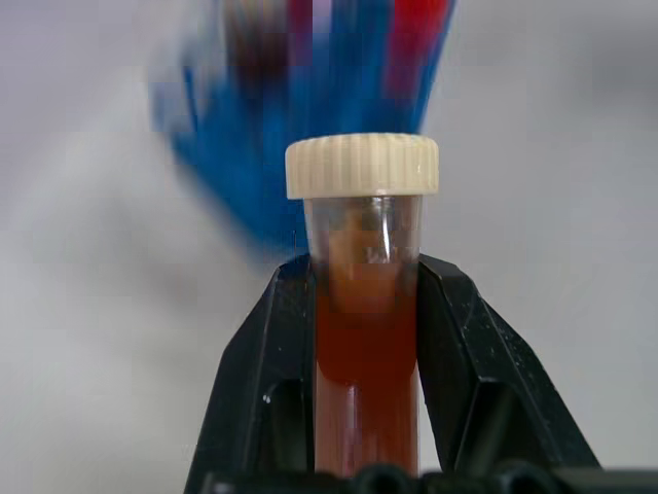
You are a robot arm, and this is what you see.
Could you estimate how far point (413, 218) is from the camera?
8.4 centimetres
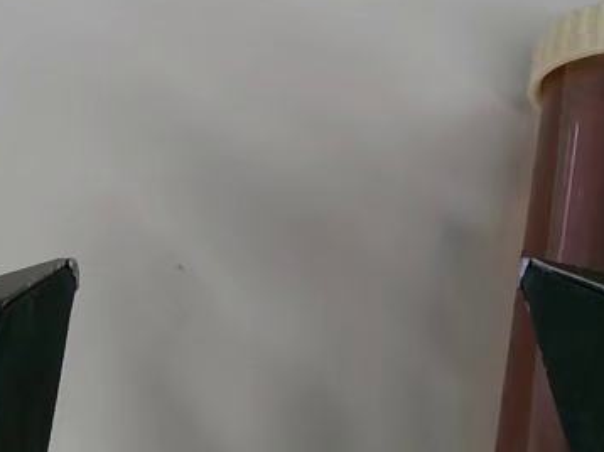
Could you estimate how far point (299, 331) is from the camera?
15.0 centimetres
